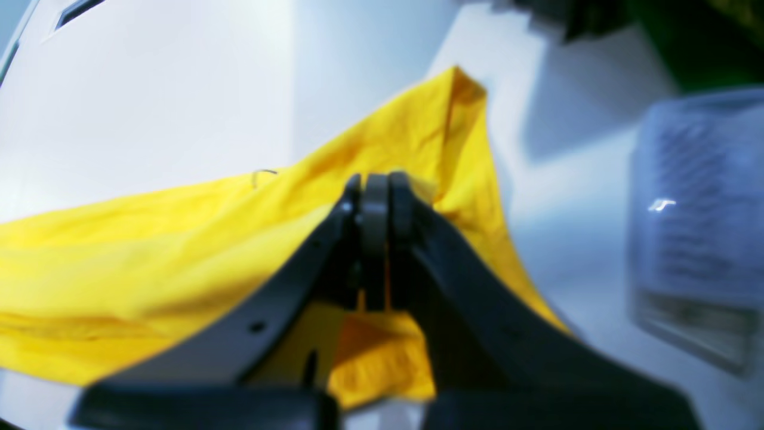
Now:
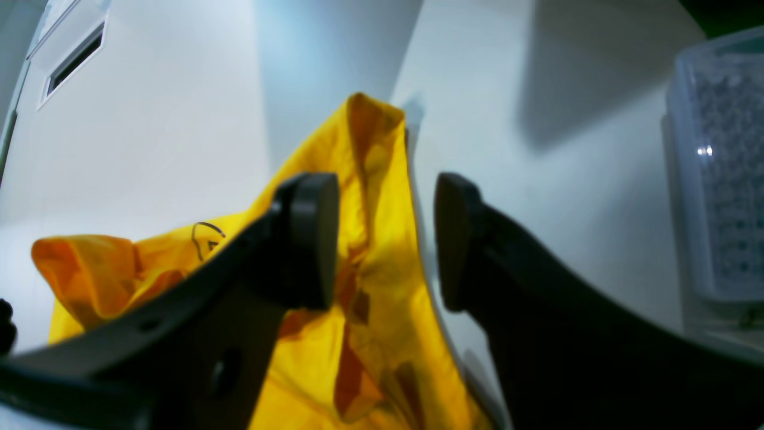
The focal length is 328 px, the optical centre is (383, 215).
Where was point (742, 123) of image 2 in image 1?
[698, 162]
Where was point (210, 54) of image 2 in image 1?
[245, 24]
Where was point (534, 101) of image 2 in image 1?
[540, 120]
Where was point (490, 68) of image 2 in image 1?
[507, 87]
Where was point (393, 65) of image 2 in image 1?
[423, 68]
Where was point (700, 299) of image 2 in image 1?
[648, 295]
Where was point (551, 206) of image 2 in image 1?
[542, 208]
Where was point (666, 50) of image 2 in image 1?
[649, 98]
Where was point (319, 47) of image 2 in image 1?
[355, 39]
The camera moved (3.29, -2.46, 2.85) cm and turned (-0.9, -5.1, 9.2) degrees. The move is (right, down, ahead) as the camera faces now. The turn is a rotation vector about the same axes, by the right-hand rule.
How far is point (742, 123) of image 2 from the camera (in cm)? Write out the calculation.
Same point in image 1: (698, 162)
Lens distortion: too large to triangulate
Depth ≈ 16.3 cm
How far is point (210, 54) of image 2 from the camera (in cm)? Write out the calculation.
Same point in image 1: (245, 24)
Lens distortion: small
With the camera's turn undone = (245, 24) rotated by (0.9, 5.1, -9.2) degrees = (249, 46)
Shift in x = 249 - 210 = 39 px
Pixels from centre = 249 - 383 = -134 px
Depth = (focal length · move right - pixels from centre · move ahead) / shift = (328 · 3.29 - (-134) · 2.85) / 39 = (1079.12 - (-381.9)) / 39 = 1461.02 / 39 = 37.5 cm
